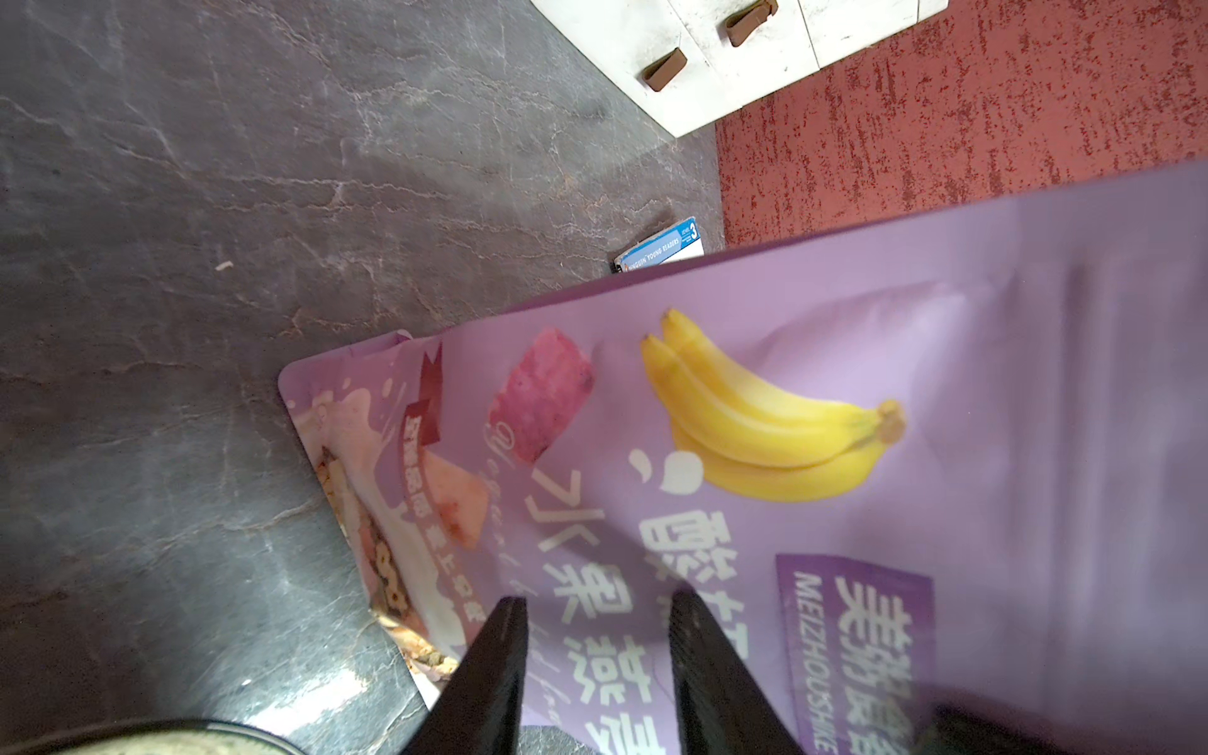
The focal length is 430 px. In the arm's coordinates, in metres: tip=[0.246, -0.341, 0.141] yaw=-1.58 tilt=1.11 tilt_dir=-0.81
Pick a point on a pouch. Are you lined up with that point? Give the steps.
Pouch: pixel (849, 366)
Where the gripper would land if lowered vertically: (567, 608)
Error right in the image ≈ -0.004 m
Error up in the image ≈ 0.045 m
Image right, in the arm's axes = (cos(yaw), sin(yaw)) = (cos(-1.58), sin(-1.58)) = (-0.009, -1.000)
Image up, in the arm's axes = (-sin(yaw), cos(yaw)) = (1.000, -0.009)
Move = error right × image right + error up × image up = -0.004 × (-0.009, -1.000) + 0.045 × (1.000, -0.009) = (0.045, 0.004) m
New position = tip + move = (0.246, -0.341) + (0.045, 0.004) = (0.291, -0.337) m
Distance to move = √(0.045² + 0.004²) = 0.045 m
Lined up (within 0.02 m)? 0.045 ≥ 0.02, so no
